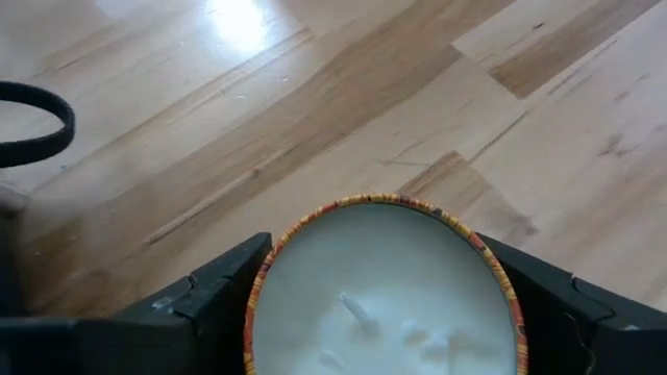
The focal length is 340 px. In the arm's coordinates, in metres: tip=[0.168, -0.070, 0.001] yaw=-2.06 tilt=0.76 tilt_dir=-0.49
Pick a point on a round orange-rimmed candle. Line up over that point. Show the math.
Round orange-rimmed candle: at (377, 286)
Where the gripper would land: (366, 249)
Gap right in the image: about 0.001 m
Gap up in the image: about -0.015 m
Image right, in the arm's axes = (cos(yaw), sin(yaw)) = (cos(-2.06), sin(-2.06)) = (-0.470, -0.883)
Image up, in the arm's axes = (-sin(yaw), cos(yaw)) = (0.883, -0.470)
Move = gap right * image right + gap up * image up = 0.001 * (-0.470, -0.883) + (-0.015) * (0.883, -0.470) = (-0.014, 0.006) m
Goal = tip + move = (0.168, -0.070) + (-0.014, 0.006) = (0.154, -0.064) m
Distance to move = sqrt((-0.014)^2 + 0.006^2) = 0.015 m
Lined up before the move (within 0.02 m)? 0.015 < 0.02, so yes
